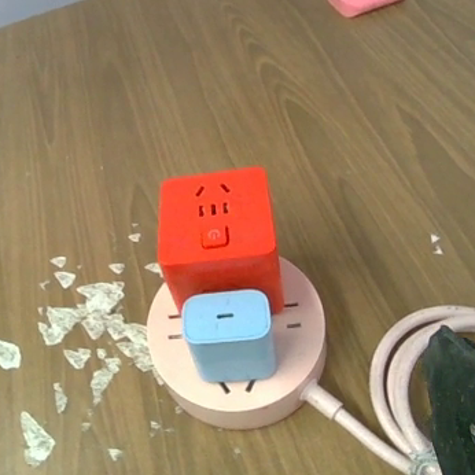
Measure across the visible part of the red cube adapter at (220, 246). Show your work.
True size ~ 5.8 cm
Edges: (159, 255), (274, 239)
Size in pixels = sqrt((274 - 159)**2 + (255 - 239)**2) = 116 px
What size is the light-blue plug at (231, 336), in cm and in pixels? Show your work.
True size ~ 4.0 cm
Edges: (186, 342), (271, 332)
Size in pixels = sqrt((271 - 186)**2 + (342 - 332)**2) = 86 px
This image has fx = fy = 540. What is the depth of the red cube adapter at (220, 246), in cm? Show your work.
Distance = focal length * true size / size in pixels = 540 * 5.8 / 116 = 27.0 cm
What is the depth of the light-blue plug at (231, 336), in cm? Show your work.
Distance = focal length * true size / size in pixels = 540 * 4.0 / 86 = 25.1 cm
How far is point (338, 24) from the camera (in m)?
0.511
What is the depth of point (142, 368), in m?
0.327
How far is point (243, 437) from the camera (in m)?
0.289
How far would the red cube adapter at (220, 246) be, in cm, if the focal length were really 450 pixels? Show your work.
Distance = focal length * true size / size in pixels = 450 * 5.8 / 116 = 22.5 cm
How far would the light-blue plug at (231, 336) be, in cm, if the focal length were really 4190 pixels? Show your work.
Distance = focal length * true size / size in pixels = 4190 * 4.0 / 86 = 194.9 cm
